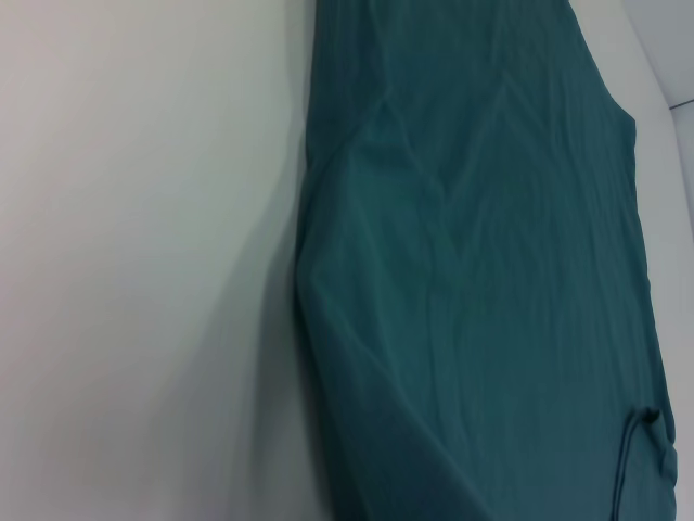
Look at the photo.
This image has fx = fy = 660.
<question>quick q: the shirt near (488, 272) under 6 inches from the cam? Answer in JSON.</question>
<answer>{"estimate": false}</answer>
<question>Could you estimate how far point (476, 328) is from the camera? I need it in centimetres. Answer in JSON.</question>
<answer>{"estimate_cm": 33.8}</answer>
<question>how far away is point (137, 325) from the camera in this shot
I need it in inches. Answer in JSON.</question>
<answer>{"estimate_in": 6.9}</answer>
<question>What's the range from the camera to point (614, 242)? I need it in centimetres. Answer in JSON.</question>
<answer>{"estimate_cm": 60.6}</answer>
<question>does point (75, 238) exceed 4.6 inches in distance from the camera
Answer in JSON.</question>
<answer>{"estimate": true}</answer>
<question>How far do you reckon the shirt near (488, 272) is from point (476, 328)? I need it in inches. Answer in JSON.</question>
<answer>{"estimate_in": 1.6}</answer>
